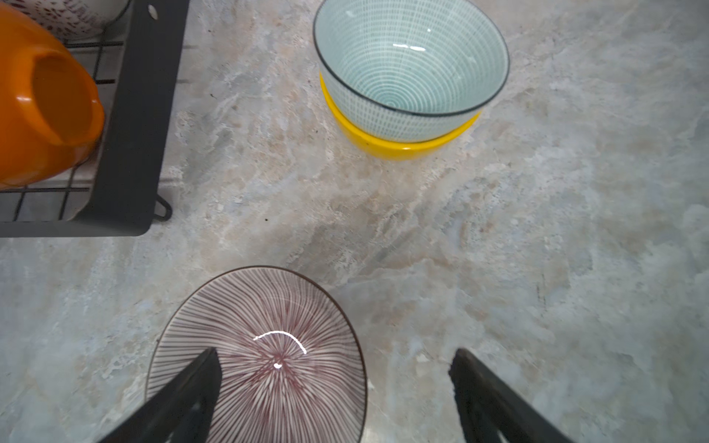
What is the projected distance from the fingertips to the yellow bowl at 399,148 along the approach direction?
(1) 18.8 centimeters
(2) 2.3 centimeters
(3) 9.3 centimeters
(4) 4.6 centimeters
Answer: 3
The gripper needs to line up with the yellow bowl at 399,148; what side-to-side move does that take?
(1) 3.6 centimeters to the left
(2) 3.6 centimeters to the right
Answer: 2
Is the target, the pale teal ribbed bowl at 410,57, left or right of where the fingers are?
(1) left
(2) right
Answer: 2
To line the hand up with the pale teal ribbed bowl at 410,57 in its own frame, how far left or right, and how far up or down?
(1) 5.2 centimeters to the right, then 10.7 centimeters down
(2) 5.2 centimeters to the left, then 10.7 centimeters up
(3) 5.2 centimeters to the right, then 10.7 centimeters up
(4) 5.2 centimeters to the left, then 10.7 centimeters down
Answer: 3
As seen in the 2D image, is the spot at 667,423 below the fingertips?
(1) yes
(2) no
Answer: 1
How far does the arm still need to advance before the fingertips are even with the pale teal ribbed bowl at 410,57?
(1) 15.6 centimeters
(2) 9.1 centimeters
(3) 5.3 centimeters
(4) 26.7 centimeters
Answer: 1
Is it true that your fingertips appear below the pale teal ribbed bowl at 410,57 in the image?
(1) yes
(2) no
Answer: 1
